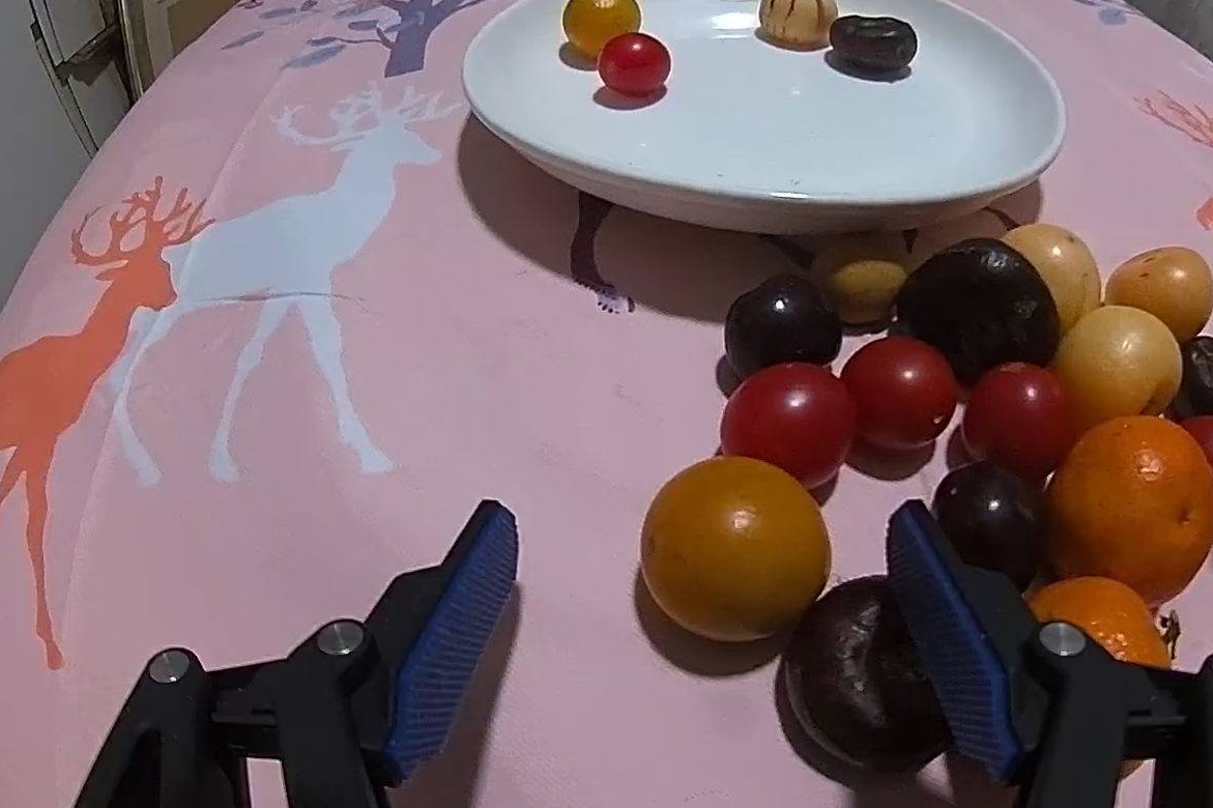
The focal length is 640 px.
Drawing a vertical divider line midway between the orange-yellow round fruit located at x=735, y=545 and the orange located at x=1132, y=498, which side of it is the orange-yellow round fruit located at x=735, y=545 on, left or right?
left
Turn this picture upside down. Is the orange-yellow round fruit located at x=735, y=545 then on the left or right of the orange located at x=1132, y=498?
right
